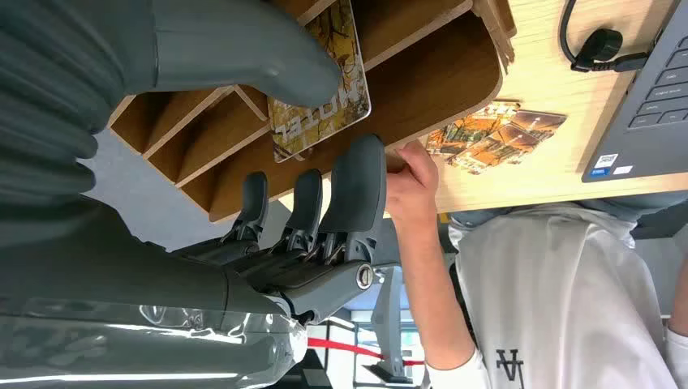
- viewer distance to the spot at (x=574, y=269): 57 centimeters
